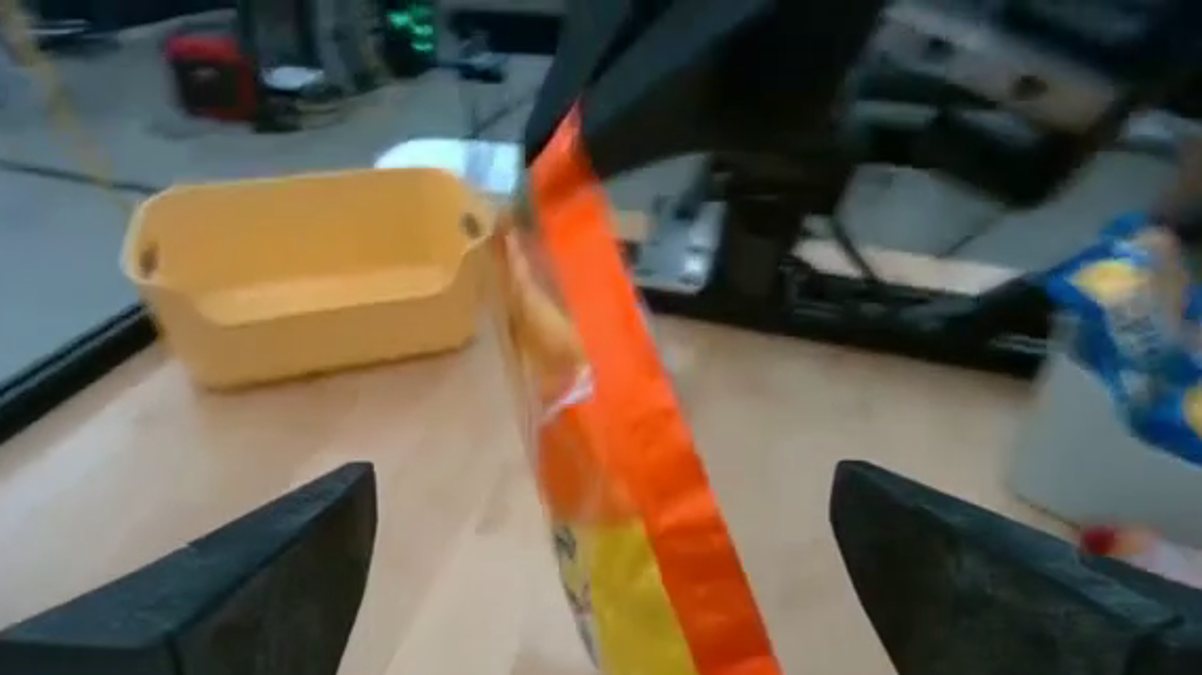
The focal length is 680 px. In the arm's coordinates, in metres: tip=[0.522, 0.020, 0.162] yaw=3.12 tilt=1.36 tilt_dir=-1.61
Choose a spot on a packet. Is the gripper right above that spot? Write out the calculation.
Packet: pixel (671, 627)
Spot straight below the gripper: (610, 503)
Gap right in the image ~ 0.008 m
Gap up in the image ~ -0.016 m
Image right, in the arm's axes = (cos(yaw), sin(yaw)) = (cos(3.12), sin(3.12)) = (-1.000, 0.022)
Image up, in the arm's axes = (-sin(yaw), cos(yaw)) = (-0.022, -1.000)
Move = gap right * image right + gap up * image up = 0.008 * (-1.000, 0.022) + (-0.016) * (-0.022, -1.000) = (-0.008, 0.016) m
Goal = tip + move = (0.522, 0.020) + (-0.008, 0.016) = (0.514, 0.036) m
Length of the move = sqrt((-0.008)**2 + 0.016**2) = 0.018 m
Lined up (within 0.02 m)? 0.018 < 0.02, so yes
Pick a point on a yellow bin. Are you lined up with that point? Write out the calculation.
Yellow bin: pixel (301, 274)
Spot straight below the gripper: (610, 503)
Gap right in the image ~ -0.179 m
Gap up in the image ~ 0.366 m
Image right, in the arm's axes = (cos(yaw), sin(yaw)) = (cos(3.12), sin(3.12)) = (-1.000, 0.022)
Image up, in the arm's axes = (-sin(yaw), cos(yaw)) = (-0.022, -1.000)
Move = gap right * image right + gap up * image up = -0.179 * (-1.000, 0.022) + 0.366 * (-0.022, -1.000) = (0.171, -0.370) m
Goal = tip + move = (0.522, 0.020) + (0.171, -0.370) = (0.693, -0.350) m
Length of the move = sqrt(0.171**2 + (-0.370)**2) = 0.408 m
Lined up (within 0.02 m)? 0.408 >= 0.02, so no
